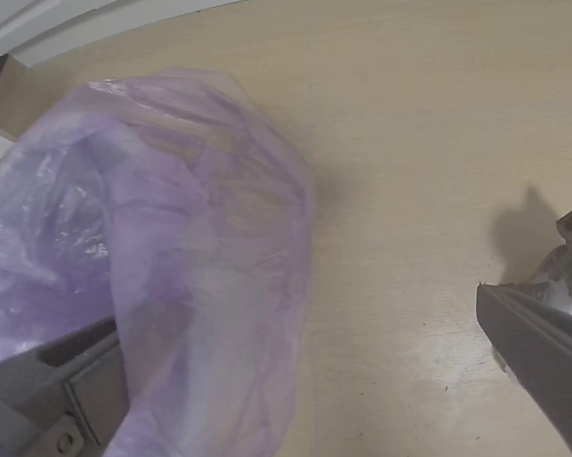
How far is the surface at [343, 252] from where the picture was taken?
13.6 inches.
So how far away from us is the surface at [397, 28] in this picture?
13.8 inches.
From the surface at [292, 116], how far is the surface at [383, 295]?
9.7 inches.
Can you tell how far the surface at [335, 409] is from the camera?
12.8 inches.
